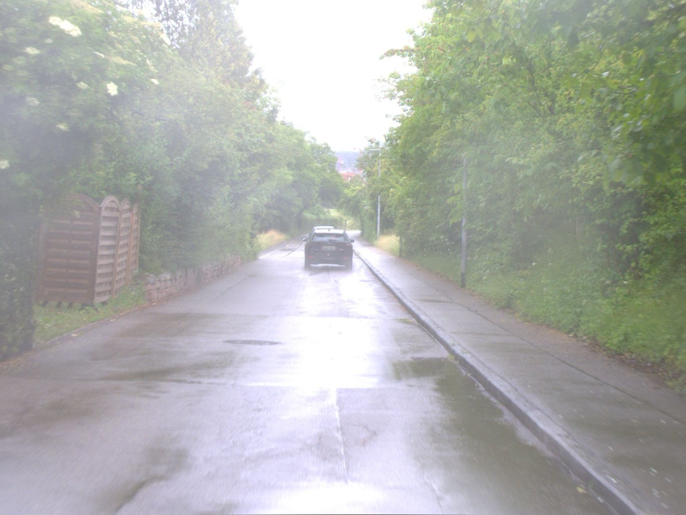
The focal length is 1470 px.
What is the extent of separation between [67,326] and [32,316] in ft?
15.3

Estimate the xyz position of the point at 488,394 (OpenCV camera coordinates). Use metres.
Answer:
(1.40, 1.32, 14.20)

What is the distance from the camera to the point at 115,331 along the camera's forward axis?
2013 centimetres

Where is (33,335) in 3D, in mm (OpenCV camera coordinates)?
(-3510, 881, 16657)

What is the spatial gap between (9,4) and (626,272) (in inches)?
338

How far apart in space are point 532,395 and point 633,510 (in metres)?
5.21

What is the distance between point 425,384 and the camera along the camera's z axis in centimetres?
1499

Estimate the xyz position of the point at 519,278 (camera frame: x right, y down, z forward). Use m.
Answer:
(3.10, 0.37, 25.91)

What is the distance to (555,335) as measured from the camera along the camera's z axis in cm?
1954

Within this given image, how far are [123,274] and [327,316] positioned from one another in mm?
3674

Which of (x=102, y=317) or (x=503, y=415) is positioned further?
(x=102, y=317)

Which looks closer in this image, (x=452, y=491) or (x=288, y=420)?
(x=452, y=491)

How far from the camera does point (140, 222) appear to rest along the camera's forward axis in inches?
1088

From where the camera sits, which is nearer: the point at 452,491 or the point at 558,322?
the point at 452,491

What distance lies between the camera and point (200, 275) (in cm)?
3487

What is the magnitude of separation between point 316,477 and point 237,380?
5.58 m

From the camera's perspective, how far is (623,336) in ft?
56.0

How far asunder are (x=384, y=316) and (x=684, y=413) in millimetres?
14618

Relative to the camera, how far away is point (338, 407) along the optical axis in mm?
12942

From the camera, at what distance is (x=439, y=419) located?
40.6ft

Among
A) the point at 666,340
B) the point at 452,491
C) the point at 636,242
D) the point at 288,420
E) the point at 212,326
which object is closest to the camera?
the point at 452,491

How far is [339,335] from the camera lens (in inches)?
819

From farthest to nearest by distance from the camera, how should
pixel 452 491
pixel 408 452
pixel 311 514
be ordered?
pixel 408 452
pixel 452 491
pixel 311 514
